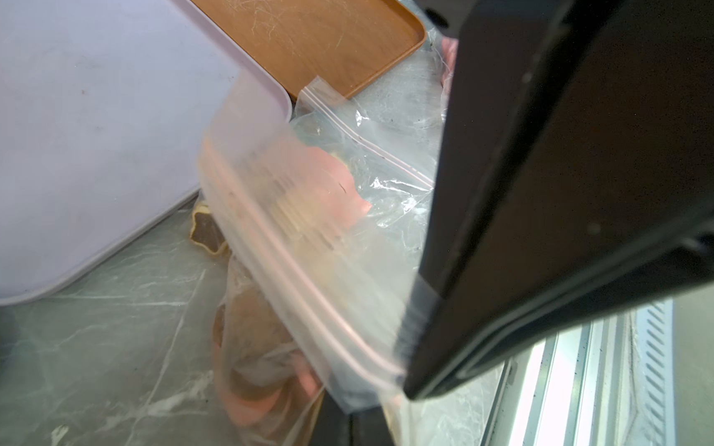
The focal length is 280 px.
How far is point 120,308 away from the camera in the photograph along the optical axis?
157 millimetres

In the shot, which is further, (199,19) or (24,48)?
(199,19)

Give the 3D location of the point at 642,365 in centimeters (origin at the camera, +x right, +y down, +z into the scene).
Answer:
(24.9, 11.5, 25.4)

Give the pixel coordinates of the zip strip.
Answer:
(307, 305)

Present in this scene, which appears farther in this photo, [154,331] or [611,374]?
[611,374]

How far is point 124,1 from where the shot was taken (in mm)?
234

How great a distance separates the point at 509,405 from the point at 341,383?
18.6 centimetres

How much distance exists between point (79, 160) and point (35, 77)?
7.5cm

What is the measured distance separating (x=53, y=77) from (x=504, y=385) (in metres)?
0.386

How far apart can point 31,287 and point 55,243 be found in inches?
0.91

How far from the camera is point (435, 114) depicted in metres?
0.303

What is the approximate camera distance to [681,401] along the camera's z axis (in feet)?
0.823

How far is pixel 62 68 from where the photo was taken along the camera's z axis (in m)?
0.196

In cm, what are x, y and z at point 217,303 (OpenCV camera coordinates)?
(-8.6, 4.6, 17.2)

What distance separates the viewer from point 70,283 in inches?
6.07

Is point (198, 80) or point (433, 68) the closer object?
point (198, 80)

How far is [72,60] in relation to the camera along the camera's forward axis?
0.656 ft

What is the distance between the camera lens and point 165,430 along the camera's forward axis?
145 mm
